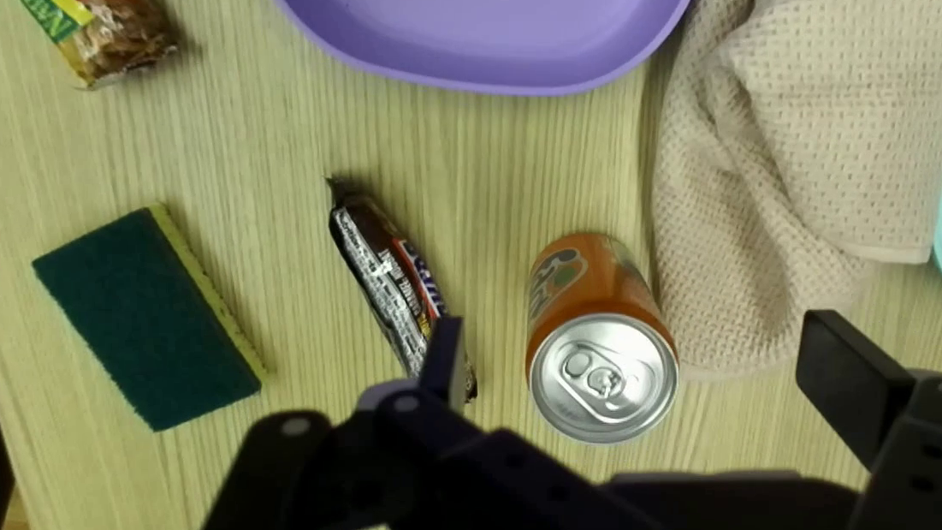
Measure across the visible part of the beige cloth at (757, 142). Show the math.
True span ≈ 11.8 cm
Edges: (657, 113), (938, 195)
Apparent span = √((938 − 657)² + (195 − 113)²) = 293 px
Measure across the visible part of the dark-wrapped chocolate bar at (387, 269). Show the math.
True span ≈ 3.1 cm
Edges: (360, 284), (417, 253)
Apparent span = √((417 − 360)² + (284 − 253)²) = 65 px
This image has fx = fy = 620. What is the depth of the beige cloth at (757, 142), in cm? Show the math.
Distance = focal length × true span ÷ apparent span = 620 × 11.8 ÷ 293 = 25.0 cm
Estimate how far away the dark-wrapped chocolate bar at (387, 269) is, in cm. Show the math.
Distance = focal length × true span ÷ apparent span = 620 × 3.1 ÷ 65 = 29.6 cm
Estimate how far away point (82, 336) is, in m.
0.322
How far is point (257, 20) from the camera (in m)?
0.288
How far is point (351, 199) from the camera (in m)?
0.292
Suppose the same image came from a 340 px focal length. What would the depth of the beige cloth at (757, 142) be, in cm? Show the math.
Distance = focal length × true span ÷ apparent span = 340 × 11.8 ÷ 293 = 13.7 cm
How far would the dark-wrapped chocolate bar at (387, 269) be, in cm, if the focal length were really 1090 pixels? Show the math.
Distance = focal length × true span ÷ apparent span = 1090 × 3.1 ÷ 65 = 52.0 cm
